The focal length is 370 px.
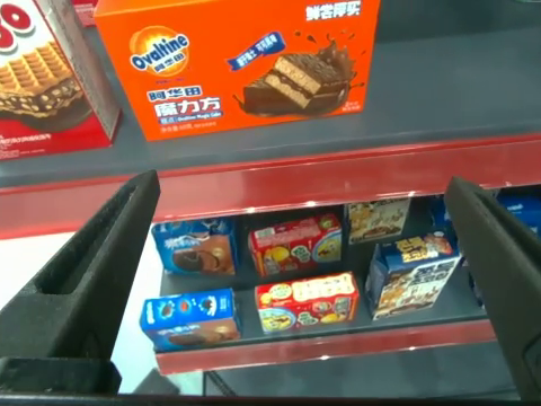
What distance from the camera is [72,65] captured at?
0.20 metres

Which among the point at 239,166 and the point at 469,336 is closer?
the point at 239,166

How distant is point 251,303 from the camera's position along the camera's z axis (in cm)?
52.5

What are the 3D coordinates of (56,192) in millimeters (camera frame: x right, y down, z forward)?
(-128, -6, 220)

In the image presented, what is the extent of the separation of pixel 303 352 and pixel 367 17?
43.2 cm

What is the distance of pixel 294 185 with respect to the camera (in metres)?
0.23

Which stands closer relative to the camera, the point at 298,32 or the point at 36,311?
the point at 36,311

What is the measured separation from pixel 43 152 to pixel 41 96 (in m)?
0.04

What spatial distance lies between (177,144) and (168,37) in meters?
0.06

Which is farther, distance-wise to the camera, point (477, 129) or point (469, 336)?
point (469, 336)

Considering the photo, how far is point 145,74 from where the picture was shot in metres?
0.21

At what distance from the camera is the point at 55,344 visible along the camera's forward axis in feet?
0.22

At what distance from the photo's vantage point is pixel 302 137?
23.3 centimetres

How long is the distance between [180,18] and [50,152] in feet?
0.39

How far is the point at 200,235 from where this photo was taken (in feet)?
1.68

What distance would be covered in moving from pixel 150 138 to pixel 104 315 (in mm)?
174

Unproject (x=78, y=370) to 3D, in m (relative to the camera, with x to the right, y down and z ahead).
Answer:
(-0.034, 0.030, 0.065)

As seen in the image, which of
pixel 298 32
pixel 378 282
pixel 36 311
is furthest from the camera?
pixel 378 282

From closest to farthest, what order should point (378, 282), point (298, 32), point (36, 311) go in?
point (36, 311) → point (298, 32) → point (378, 282)

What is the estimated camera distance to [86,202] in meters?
0.23

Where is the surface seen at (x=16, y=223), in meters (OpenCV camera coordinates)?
(-0.160, 0.013, 0.231)

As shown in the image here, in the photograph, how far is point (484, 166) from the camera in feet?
0.76

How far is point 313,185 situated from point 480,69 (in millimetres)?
157
